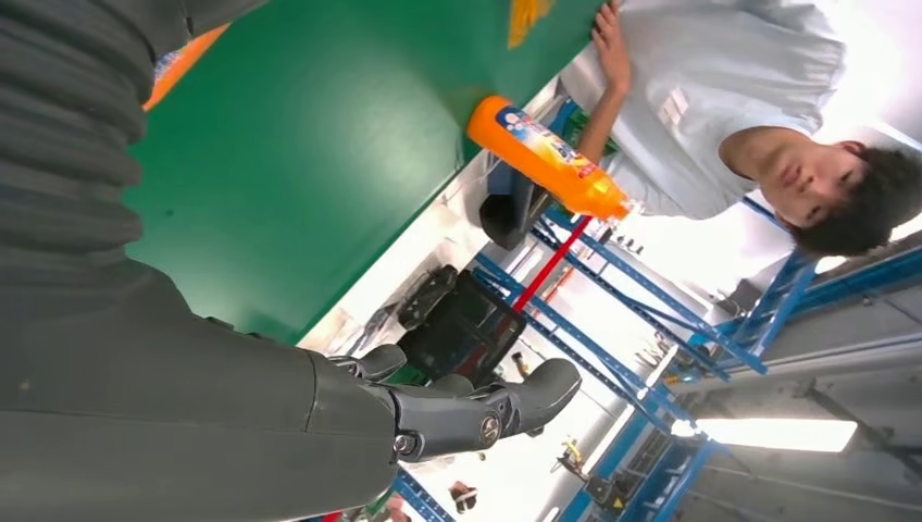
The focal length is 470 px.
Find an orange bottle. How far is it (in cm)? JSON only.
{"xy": [503, 129], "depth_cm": 69.1}
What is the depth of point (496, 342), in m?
2.00
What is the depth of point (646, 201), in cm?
105.4
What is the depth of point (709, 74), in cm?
85.1
